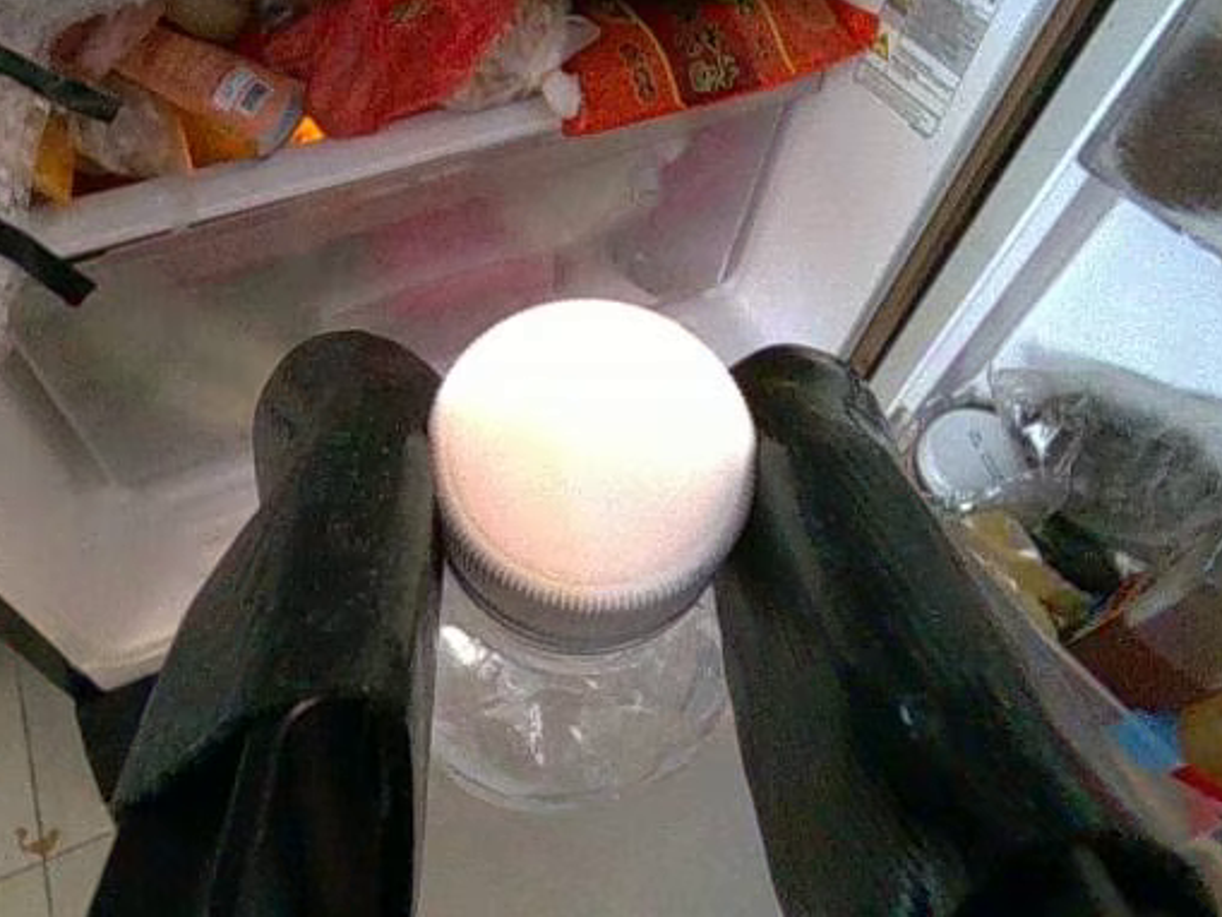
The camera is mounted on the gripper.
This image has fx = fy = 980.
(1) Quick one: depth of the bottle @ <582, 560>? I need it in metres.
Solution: roughly 0.077 metres
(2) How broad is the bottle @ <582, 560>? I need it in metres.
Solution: roughly 0.022 metres
